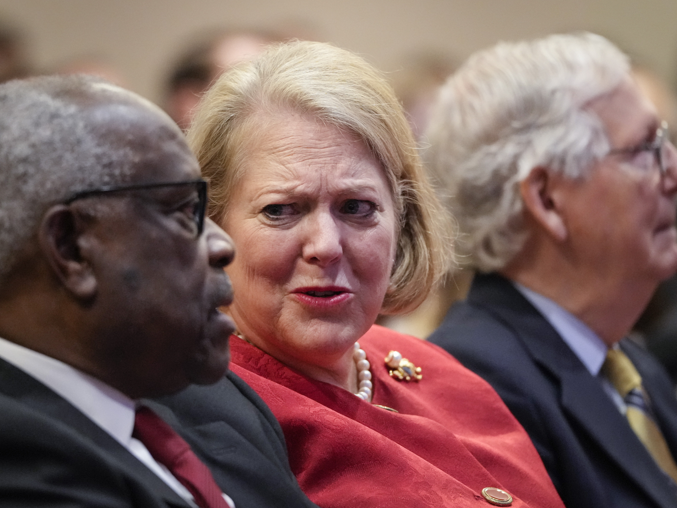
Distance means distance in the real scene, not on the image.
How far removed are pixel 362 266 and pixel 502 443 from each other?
0.68m

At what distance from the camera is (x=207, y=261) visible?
2.46 metres

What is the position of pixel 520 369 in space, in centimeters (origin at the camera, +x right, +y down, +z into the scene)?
(43, 27, 449)

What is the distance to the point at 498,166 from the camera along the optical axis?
502cm

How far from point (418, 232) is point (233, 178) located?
580 mm

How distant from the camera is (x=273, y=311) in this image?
337 centimetres

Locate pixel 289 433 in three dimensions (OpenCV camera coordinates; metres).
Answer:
(-0.08, 0.30, 3.12)

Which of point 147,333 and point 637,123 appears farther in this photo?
point 637,123

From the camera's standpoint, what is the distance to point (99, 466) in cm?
210

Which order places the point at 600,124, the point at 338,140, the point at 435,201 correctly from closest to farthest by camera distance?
the point at 338,140
the point at 435,201
the point at 600,124

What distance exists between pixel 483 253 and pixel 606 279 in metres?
0.36

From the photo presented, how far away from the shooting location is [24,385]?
221 centimetres

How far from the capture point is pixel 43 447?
2.06 meters

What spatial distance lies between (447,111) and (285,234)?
1.95 meters

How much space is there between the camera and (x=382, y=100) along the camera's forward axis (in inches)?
139

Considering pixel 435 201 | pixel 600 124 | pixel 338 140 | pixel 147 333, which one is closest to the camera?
pixel 147 333

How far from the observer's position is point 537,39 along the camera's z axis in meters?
5.50

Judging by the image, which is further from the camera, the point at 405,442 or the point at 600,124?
the point at 600,124

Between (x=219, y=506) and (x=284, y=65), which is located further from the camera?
(x=284, y=65)

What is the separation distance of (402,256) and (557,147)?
3.51 feet

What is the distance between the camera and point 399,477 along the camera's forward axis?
3111 millimetres

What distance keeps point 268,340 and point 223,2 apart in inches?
381

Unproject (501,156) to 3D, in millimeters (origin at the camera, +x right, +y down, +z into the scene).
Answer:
(435, -260, 5011)
